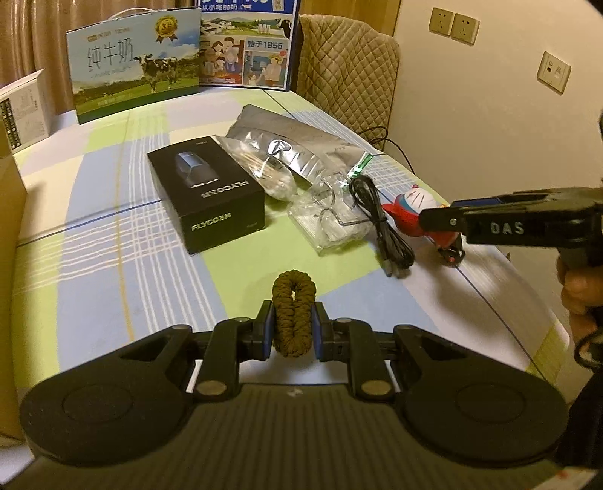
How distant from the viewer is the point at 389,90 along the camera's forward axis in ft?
2.715

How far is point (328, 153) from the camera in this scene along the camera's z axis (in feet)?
1.019

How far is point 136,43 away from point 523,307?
71.9 cm

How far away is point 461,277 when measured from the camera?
9.74 inches

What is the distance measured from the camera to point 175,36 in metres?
0.405

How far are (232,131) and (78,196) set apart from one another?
21.8 centimetres

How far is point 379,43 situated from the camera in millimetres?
695

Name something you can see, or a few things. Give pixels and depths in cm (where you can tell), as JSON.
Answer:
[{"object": "black cable", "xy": [384, 230]}, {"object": "brown hair tie", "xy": [294, 315]}, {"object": "black FLYCO box", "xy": [207, 200], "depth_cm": 21.9}, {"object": "silver foil bag", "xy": [286, 140], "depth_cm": 30.9}]

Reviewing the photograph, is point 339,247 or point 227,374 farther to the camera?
point 339,247

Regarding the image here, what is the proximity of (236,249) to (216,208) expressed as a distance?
0.044m

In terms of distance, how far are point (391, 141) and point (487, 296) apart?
2.488 feet

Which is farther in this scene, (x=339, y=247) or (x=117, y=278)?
(x=339, y=247)

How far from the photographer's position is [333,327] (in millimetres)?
107

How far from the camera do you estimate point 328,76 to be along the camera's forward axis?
2.249ft

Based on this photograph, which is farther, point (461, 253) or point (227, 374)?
point (461, 253)

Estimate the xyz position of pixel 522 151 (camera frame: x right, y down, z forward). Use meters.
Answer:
(0.604, -0.233, 0.535)

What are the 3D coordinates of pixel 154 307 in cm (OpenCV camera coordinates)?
(-10.7, 5.2, 19.2)

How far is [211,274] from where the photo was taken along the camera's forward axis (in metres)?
0.222
